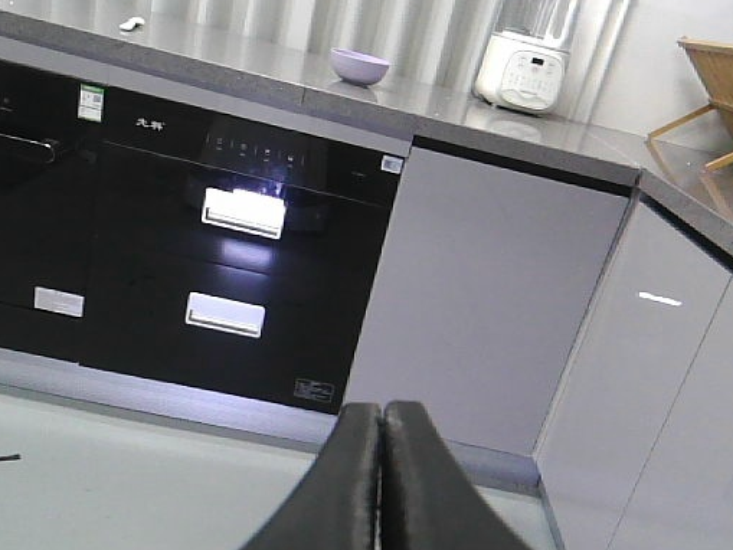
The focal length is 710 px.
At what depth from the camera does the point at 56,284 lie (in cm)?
157.5

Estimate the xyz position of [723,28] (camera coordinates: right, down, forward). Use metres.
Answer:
(0.914, -0.633, 1.828)

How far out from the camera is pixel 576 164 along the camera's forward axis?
142.2 cm

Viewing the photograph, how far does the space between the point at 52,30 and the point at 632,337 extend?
1.207 metres

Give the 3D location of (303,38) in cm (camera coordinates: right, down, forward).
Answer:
(-17.2, -64.7, 197.4)

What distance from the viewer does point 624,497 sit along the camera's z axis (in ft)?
3.879

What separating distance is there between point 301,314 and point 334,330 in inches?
3.25

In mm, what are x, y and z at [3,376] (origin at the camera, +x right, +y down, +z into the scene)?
(-829, 233, 1676)

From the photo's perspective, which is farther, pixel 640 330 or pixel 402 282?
pixel 402 282

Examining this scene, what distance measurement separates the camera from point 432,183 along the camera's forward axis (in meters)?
1.471

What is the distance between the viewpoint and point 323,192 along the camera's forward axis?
58.50 inches

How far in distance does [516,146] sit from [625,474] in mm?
653

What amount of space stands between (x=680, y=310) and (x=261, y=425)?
1.002m

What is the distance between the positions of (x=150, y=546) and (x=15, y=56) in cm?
95.8

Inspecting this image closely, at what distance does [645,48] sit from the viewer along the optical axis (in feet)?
6.172

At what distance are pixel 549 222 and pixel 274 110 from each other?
60.9 cm

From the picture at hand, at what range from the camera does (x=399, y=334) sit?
5.288 feet

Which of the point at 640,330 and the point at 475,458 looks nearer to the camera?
the point at 640,330

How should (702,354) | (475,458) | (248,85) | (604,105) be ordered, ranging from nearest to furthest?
(702,354) < (248,85) < (475,458) < (604,105)

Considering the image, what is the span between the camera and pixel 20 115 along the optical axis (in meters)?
1.434

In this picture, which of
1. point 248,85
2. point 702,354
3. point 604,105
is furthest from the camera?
point 604,105

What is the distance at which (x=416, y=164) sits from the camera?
57.31 inches

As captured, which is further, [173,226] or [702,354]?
[173,226]
